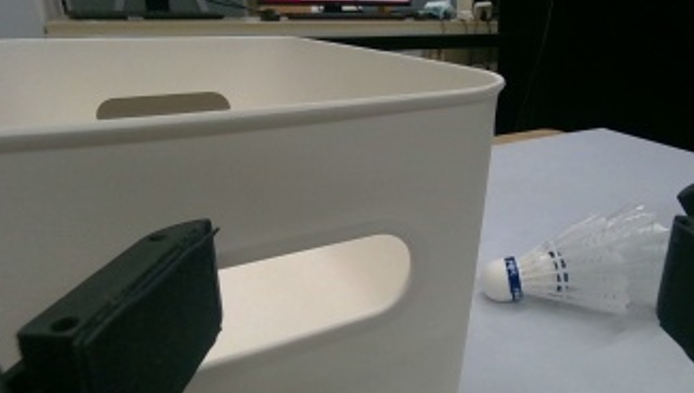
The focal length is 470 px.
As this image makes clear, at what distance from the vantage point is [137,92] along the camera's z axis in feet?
1.057

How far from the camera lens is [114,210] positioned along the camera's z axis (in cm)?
9.6

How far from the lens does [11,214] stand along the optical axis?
9.0cm

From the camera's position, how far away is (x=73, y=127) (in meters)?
0.089

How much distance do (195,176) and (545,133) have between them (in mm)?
726

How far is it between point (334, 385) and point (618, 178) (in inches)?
17.97

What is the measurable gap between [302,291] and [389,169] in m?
0.179

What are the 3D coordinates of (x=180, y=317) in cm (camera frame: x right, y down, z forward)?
(-2.6, 1.9, 7.5)

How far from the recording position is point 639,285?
0.255 meters

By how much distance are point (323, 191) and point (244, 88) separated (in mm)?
254

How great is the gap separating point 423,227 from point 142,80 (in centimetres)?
26.0

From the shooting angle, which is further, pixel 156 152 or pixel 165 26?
pixel 165 26

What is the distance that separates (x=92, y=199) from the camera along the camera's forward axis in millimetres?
94

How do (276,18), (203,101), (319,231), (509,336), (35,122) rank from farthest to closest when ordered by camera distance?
(276,18)
(203,101)
(35,122)
(509,336)
(319,231)

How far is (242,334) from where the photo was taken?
0.816 ft

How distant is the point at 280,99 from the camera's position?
1.106 feet

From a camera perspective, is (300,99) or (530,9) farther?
(530,9)

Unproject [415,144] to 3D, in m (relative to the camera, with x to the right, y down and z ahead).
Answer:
(0.018, -0.014, 0.120)

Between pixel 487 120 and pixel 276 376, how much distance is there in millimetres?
95

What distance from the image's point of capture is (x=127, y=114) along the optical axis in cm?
32.2

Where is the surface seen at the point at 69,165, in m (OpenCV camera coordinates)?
(-0.051, -0.006, 0.090)

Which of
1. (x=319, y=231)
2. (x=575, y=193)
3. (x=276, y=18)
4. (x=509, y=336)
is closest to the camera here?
(x=319, y=231)

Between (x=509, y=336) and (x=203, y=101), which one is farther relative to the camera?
(x=203, y=101)
